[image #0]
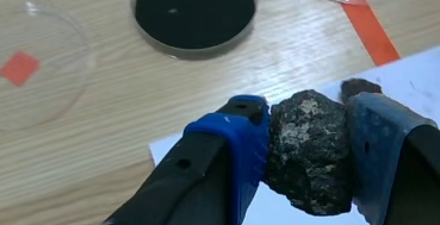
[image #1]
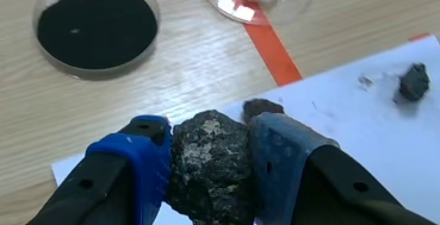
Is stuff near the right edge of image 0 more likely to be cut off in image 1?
No.
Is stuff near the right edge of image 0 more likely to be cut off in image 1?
No.
